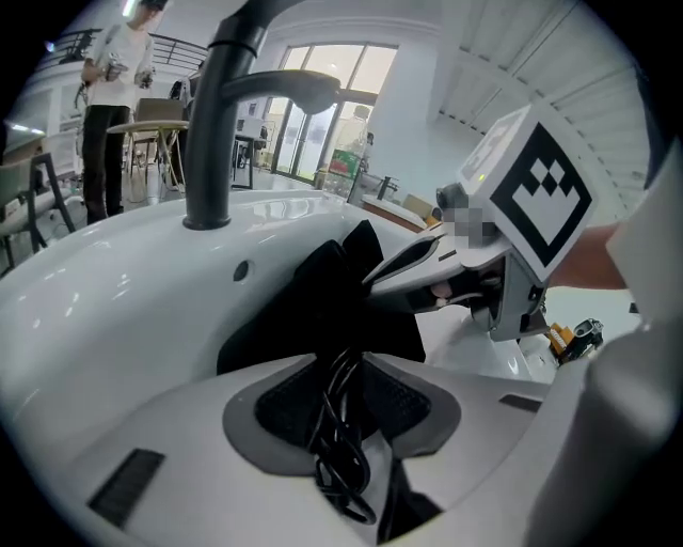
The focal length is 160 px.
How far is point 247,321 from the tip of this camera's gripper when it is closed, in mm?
103

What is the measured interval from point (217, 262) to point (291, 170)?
4.693m

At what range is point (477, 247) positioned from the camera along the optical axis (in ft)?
0.240

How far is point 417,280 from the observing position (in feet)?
0.338

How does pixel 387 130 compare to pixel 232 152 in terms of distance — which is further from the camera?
pixel 387 130

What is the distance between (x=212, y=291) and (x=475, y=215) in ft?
0.605

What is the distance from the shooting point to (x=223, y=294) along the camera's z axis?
11.3 cm

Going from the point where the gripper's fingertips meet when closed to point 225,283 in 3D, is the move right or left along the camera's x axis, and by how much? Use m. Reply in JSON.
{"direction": "left", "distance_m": 0.099}

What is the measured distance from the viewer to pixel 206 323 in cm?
10.1

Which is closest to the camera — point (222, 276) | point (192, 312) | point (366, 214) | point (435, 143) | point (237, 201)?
point (192, 312)

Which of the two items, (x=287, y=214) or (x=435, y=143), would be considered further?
(x=435, y=143)

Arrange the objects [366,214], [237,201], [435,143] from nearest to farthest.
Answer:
[237,201]
[366,214]
[435,143]

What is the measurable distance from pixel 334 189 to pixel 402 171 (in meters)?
3.285

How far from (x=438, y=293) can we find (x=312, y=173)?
14.452 ft

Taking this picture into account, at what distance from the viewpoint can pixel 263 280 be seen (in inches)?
6.08

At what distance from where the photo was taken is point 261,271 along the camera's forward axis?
0.150m

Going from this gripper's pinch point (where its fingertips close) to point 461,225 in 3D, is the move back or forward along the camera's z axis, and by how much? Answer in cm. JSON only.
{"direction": "back", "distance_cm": 2.0}

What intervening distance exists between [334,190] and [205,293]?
324 mm

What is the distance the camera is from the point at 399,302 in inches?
4.69

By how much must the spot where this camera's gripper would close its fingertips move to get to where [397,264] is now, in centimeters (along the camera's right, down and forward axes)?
(5.2, -6.4, 5.0)

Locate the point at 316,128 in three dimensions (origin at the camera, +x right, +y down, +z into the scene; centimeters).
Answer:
(-53.7, -350.6, 306.6)

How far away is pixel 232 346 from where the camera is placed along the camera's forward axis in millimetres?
127

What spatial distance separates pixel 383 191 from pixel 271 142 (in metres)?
4.445

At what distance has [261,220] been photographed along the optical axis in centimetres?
16.6

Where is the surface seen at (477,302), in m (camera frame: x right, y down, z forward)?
(0.114, 0.023, 0.108)

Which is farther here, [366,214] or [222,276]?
[366,214]

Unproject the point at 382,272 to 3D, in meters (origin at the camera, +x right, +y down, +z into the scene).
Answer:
(0.045, -0.002, 0.161)
